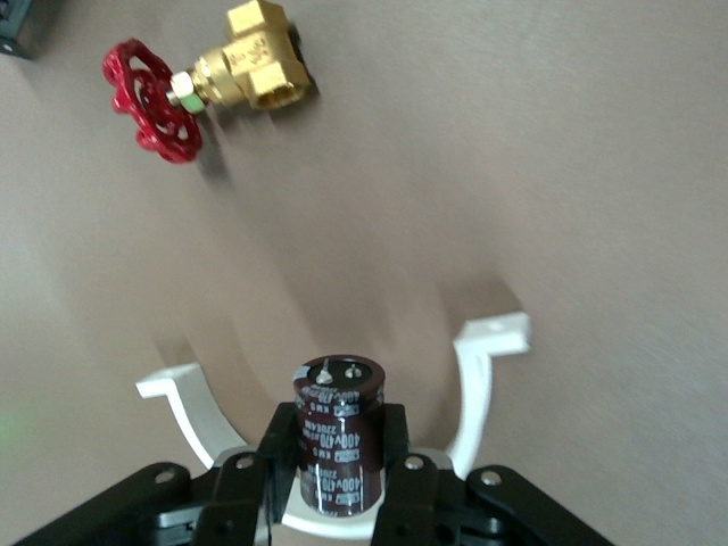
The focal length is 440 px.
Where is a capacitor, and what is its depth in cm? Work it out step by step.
Position in the image: (338, 427)
Edge pixels: (339, 355), (339, 516)
Size in the image = 516 - 355 = 161 px
Real size ≈ 5.2 cm
Distance = focal length × real size / size in the image = 440 × 5.2 / 161 = 14.2 cm
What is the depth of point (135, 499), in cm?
10.0
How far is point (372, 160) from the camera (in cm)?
18.8
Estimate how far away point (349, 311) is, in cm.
20.7
